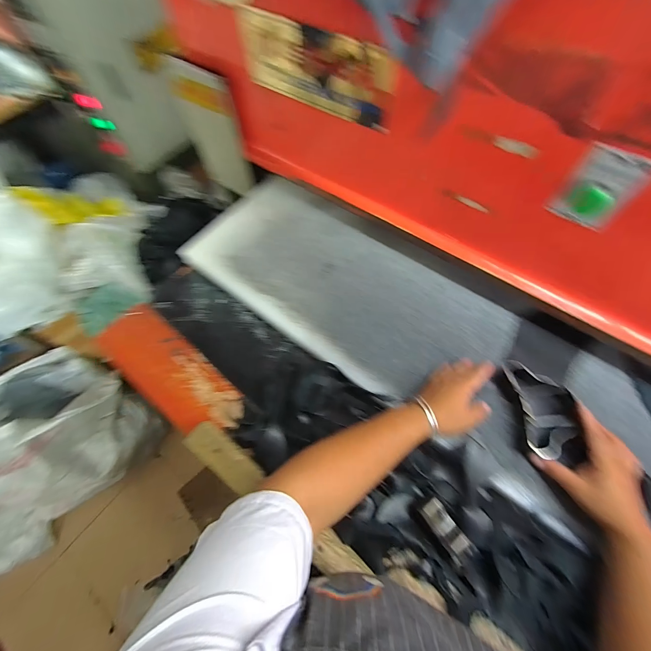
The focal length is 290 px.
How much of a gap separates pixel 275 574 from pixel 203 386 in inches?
14.10

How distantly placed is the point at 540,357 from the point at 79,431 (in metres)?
1.548

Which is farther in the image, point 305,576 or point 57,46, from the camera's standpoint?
point 57,46

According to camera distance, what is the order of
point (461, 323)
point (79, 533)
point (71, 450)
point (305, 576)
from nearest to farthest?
point (305, 576) → point (461, 323) → point (71, 450) → point (79, 533)

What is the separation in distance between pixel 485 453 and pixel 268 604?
368mm

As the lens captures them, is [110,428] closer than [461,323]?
No

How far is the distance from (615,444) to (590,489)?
7.7cm

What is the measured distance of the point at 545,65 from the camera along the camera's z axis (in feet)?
0.976

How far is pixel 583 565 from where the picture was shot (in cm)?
37.7

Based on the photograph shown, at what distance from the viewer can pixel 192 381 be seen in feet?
1.721

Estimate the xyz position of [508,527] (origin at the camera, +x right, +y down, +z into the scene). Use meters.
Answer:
(0.249, 0.276, 0.399)

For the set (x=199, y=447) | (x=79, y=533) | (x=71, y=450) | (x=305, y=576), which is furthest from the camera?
(x=79, y=533)

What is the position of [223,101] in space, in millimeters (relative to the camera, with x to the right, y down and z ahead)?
(-209, -461, 602)

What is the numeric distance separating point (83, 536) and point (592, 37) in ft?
6.377

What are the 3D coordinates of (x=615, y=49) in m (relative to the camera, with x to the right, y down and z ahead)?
(0.255, -0.243, 0.257)

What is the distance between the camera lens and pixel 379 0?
27.9 cm

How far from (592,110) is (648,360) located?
39.1 centimetres

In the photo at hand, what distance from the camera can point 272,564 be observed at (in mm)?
225

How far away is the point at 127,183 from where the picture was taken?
4.552 feet

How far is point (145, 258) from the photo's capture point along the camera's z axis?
31.72 inches

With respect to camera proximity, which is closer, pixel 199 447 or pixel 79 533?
pixel 199 447

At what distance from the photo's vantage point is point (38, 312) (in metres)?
1.007

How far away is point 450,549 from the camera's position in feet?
1.264
